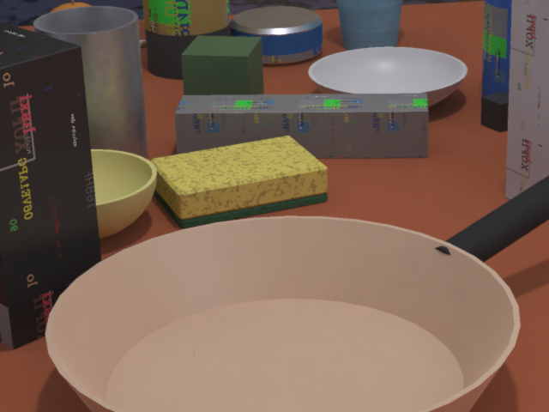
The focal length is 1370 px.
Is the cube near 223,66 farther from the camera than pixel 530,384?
yes

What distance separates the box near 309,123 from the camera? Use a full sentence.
The box near 309,123 is at a depth of 100.5 centimeters.

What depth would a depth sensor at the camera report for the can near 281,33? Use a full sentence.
The distance from the camera to the can near 281,33 comes out to 121.3 centimeters.

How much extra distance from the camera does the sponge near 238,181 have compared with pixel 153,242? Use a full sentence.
Along the optical axis, the sponge near 238,181 is offset behind pixel 153,242 by 12.8 centimeters.

